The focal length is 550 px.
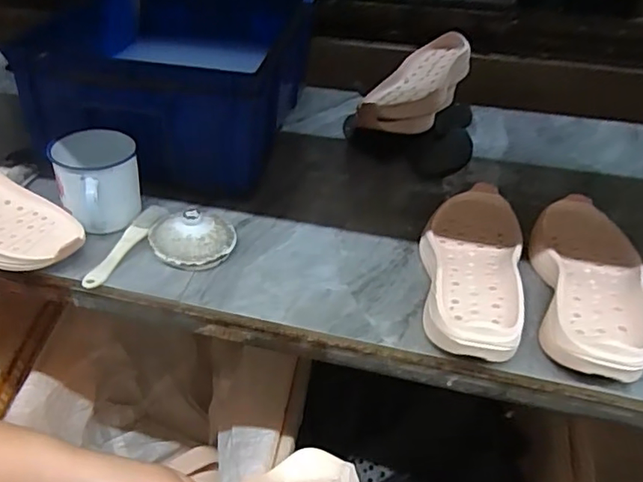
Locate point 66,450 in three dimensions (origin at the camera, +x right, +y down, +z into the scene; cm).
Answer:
(-14.7, 12.1, 29.0)

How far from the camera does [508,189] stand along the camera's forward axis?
880mm

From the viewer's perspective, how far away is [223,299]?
58.9cm

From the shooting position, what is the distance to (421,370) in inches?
22.43

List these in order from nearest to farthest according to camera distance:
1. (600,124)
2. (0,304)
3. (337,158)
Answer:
1. (337,158)
2. (600,124)
3. (0,304)

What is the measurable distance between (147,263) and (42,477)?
359 mm

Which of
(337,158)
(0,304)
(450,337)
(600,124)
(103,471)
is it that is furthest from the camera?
(0,304)

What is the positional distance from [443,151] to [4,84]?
32.93 inches

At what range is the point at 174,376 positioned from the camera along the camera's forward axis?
4.295 feet

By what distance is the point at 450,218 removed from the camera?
2.318 feet

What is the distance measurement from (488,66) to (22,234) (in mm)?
1374

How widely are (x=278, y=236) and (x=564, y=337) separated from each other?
32.4 centimetres

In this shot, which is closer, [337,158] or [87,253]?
[87,253]

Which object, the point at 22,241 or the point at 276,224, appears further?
the point at 276,224

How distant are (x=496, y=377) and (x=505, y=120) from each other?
22.70 inches

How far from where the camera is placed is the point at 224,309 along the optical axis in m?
0.58

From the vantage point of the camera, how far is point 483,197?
2.400 ft

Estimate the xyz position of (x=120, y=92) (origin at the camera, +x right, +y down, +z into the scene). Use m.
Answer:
(-0.261, -0.193, 0.689)

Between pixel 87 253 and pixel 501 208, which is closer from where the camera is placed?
pixel 87 253

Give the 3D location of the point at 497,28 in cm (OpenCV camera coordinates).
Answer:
(48.5, -60.4, 174.9)

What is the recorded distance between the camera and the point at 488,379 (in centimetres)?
56.3

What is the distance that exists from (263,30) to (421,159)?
46.3 centimetres

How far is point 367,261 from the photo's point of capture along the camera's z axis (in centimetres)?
66.8
